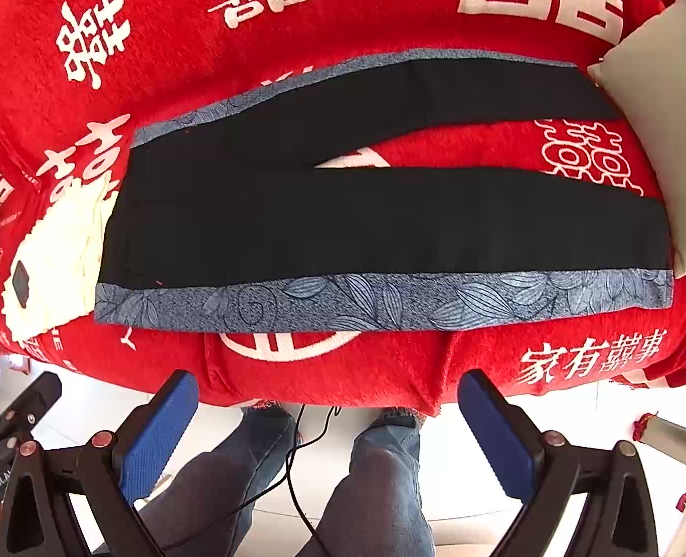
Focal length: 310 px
Distance of the spot at (381,366) from the lens? Give it in mm.
316 millimeters
What distance separates the spot at (308,376) from the camera? Give it in mm.
341 millimeters
Length of the straight line joining the spot at (465,336) and the spot at (456,333)? Give it in mm.
13 millimeters
Give me the range from the camera to the spot at (102,189). Give it in mm.
437 millimeters
At what distance from the camera does the spot at (456,333) appear? Give it in mm.
287 millimeters
Tell me the depth offset from the spot at (533,258) to the spot at (75,203). Give it in mm.
172 millimeters
What depth would a depth sensor at the camera report for the spot at (465,336)? Give it in mm.
292 millimeters
